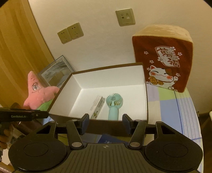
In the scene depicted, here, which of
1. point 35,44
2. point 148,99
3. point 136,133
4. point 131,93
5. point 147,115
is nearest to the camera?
point 136,133

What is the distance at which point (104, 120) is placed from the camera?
0.226m

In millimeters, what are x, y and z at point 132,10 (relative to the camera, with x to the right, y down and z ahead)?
(128, -394, 347)

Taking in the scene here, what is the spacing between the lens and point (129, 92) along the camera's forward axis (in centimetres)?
42.3

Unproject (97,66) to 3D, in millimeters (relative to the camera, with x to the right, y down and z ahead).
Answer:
(-57, -166, 638)

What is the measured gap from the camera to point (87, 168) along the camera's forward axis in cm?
3.8

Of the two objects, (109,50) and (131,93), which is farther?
(109,50)

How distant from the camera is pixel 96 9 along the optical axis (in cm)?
37.5

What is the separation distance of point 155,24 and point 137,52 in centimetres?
22.9

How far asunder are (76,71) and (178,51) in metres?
0.650

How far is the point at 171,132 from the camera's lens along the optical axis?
0.212 ft

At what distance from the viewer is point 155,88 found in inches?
15.47

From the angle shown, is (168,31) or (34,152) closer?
(34,152)

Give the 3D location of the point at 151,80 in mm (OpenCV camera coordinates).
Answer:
(200, -49, 394)

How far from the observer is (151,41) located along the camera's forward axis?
0.276 meters

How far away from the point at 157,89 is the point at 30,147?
44.2cm

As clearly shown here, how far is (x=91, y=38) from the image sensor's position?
50.4cm

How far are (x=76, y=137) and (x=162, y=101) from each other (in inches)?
14.33

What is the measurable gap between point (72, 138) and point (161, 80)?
39.7 cm

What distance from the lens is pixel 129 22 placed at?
399mm

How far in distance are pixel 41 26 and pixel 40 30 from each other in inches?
1.36

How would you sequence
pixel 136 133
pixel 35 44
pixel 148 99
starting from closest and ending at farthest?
pixel 136 133 → pixel 148 99 → pixel 35 44

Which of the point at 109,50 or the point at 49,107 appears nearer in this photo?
the point at 49,107
